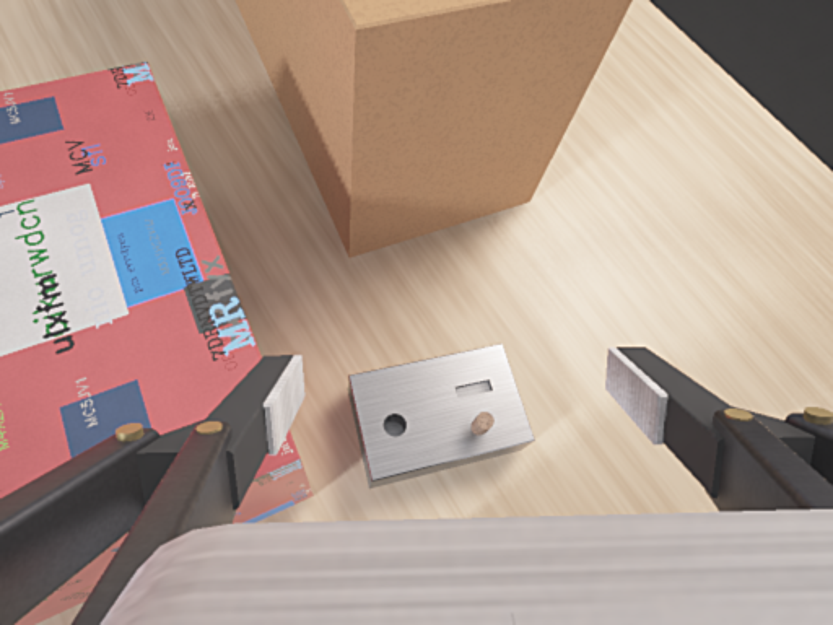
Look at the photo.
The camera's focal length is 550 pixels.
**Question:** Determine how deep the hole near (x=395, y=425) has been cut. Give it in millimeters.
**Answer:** 13

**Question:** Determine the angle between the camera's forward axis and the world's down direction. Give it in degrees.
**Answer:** 26

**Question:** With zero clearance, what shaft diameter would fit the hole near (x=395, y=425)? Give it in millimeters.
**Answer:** 10

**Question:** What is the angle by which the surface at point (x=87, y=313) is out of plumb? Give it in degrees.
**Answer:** 90

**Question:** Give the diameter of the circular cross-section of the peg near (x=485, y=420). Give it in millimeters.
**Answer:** 7

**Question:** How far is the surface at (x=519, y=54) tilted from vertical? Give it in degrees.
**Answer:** 0

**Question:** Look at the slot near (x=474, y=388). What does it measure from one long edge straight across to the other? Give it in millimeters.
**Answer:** 5

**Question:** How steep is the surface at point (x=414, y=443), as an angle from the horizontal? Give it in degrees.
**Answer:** 0

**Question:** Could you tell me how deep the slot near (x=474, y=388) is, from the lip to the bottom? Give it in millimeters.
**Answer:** 3

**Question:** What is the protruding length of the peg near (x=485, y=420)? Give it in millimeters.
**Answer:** 11

